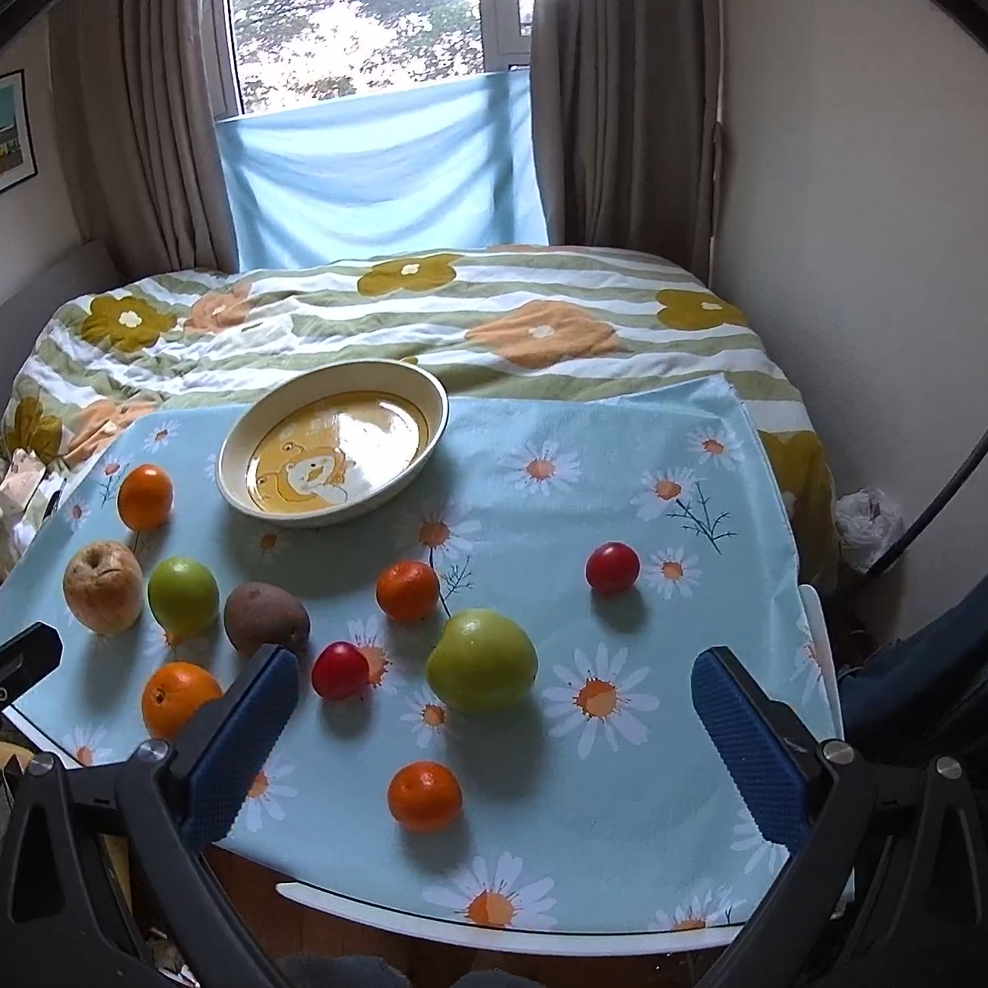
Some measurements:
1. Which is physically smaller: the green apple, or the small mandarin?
small mandarin
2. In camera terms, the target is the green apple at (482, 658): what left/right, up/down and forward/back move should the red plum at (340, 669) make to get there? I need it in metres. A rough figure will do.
right: 0.08, up: 0.02 and back: 0.02
